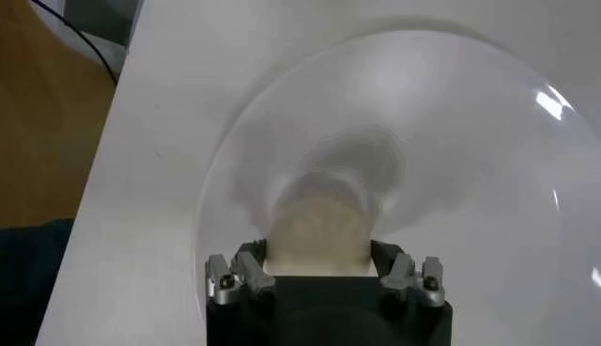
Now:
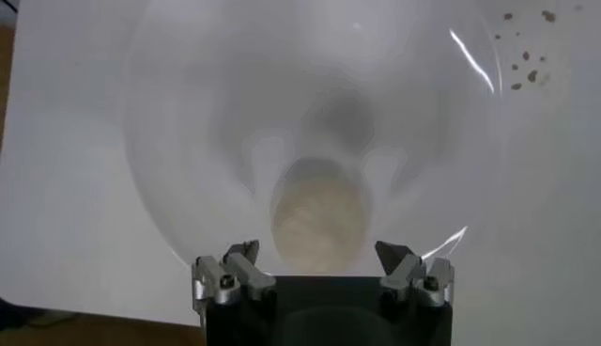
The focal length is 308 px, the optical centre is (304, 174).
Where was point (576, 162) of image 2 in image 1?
out of view
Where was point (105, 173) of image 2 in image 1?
[166, 267]
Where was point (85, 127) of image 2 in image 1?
[155, 217]
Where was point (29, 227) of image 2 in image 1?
[82, 312]
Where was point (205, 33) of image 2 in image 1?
[292, 137]
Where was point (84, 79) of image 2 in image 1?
[162, 169]
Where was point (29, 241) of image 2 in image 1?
[79, 326]
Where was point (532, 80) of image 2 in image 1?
out of view
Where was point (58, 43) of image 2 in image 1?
[144, 132]
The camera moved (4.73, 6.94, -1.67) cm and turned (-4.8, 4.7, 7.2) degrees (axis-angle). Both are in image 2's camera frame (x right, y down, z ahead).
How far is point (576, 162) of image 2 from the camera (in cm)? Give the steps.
Match in image 1: out of view, so can't triangulate
Depth by eye ~ 30.4 cm
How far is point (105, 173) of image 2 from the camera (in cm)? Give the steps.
Match in image 1: (166, 267)
Lens distortion: small
Without the rotation = (166, 267) rotated by (4.8, -4.7, -7.2) degrees = (150, 261)
Parallax in y = 261 - 173 = 88 px
Pixels from centre = 261 - 174 = 87 px
Depth = (focal length * move down - pixels from centre * move ahead) / parallax = (308 * 6.94 - 87 * (-1.67)) / 88 = (2137.52 - (-145.29)) / 88 = 2282.81 / 88 = 25.9 cm
